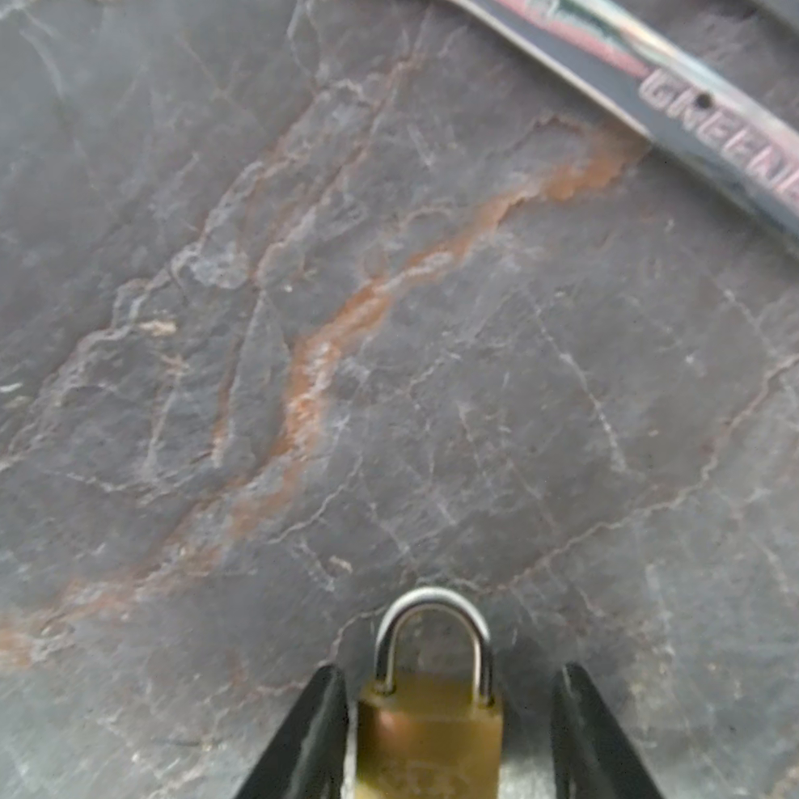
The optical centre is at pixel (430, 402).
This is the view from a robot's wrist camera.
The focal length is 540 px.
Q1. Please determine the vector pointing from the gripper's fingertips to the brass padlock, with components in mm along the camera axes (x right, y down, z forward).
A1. (-1, 1, -4)

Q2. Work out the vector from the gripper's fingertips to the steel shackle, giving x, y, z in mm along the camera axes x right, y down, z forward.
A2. (-2, -16, 4)

